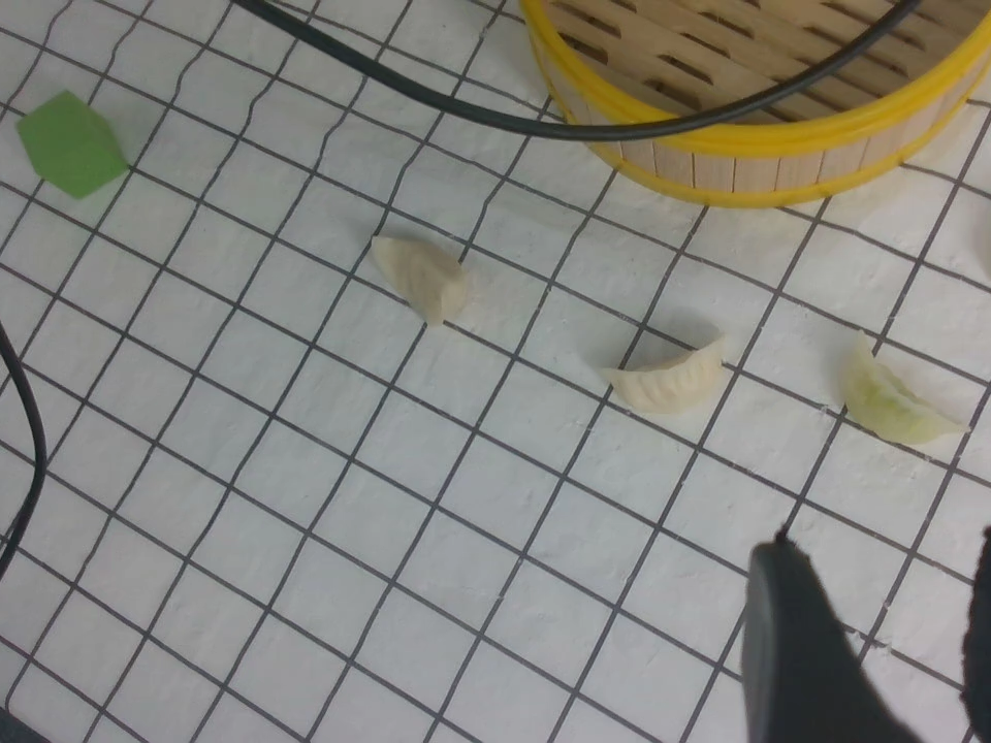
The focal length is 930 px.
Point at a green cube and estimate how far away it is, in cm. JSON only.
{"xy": [71, 141], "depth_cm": 48.5}
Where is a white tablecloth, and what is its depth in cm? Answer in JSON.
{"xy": [255, 464], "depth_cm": 46.2}
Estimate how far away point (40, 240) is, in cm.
52.0
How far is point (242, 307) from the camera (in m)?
0.483
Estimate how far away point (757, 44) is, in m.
0.427
